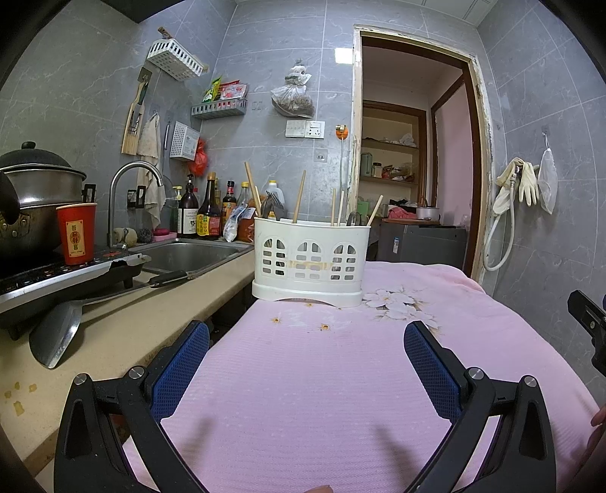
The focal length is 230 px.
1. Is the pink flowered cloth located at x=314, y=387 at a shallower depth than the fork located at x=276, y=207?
yes
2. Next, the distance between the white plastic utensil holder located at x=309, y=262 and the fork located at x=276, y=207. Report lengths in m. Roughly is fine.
roughly 0.59 metres
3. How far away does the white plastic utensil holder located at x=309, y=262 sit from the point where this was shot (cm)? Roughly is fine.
roughly 34 centimetres
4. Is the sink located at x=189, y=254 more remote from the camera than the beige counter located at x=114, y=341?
yes
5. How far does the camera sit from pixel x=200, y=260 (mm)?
roughly 776 millimetres
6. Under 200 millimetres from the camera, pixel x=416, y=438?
yes
